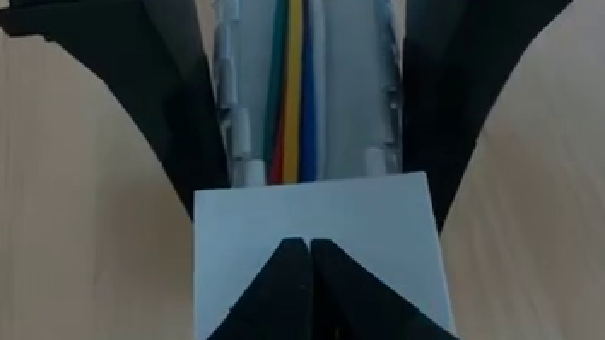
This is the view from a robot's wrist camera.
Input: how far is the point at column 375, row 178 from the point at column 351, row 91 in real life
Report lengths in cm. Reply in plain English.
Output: The straight-line distance between the point at column 351, row 91 and the point at column 375, row 178 is 2.4 cm.
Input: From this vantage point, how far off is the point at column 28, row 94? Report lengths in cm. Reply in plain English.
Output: The range from the camera to the point at column 28, row 94 is 19.7 cm.
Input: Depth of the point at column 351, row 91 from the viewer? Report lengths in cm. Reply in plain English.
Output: The point at column 351, row 91 has a depth from the camera of 12.5 cm.
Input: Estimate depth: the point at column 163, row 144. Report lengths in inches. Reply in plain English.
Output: In camera coordinates, the point at column 163, row 144 has a depth of 4.4 in.
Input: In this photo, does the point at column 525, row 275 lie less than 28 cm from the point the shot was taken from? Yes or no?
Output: Yes
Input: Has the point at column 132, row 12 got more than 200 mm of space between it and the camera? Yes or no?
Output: No
